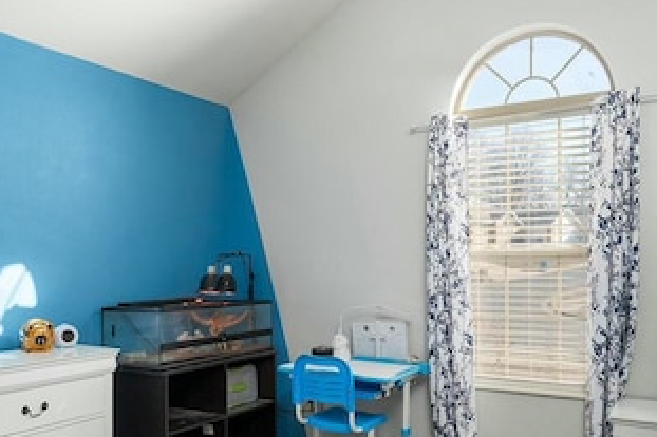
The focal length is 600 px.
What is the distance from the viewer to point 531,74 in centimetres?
320

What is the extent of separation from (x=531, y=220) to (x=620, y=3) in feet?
3.67

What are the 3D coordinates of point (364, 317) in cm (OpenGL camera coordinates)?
(23, -61, -360)

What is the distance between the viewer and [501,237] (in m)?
3.20

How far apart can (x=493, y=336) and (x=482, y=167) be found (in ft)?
3.05

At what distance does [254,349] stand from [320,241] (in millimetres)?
786

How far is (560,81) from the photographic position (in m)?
3.10

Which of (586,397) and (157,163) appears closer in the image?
(586,397)

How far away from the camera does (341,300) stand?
3705 mm

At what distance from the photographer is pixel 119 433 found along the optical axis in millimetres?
3229

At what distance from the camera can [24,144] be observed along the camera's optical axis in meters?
3.15

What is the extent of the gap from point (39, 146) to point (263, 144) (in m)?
1.38

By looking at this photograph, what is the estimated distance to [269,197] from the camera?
4069 millimetres

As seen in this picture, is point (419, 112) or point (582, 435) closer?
point (582, 435)

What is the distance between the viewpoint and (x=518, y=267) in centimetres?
314

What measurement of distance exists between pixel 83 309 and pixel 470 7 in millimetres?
2664

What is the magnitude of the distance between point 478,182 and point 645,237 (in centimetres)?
91

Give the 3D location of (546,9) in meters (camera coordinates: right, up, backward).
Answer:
(1.12, 1.05, -3.08)

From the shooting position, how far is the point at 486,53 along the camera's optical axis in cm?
333

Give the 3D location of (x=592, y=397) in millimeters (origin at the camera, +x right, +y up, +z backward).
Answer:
(1266, -861, -2720)

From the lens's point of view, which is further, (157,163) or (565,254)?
(157,163)
